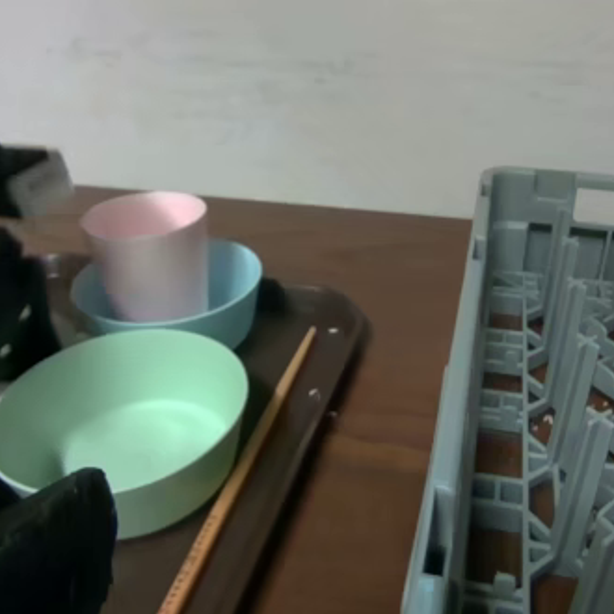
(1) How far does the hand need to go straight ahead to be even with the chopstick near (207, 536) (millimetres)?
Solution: About 131 millimetres.
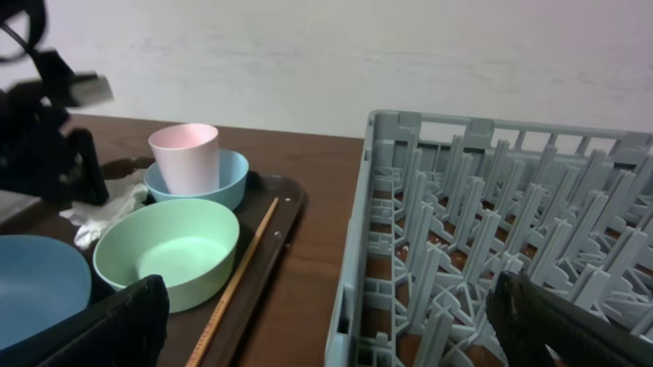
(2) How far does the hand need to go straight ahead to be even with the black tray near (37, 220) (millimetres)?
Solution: About 248 millimetres.
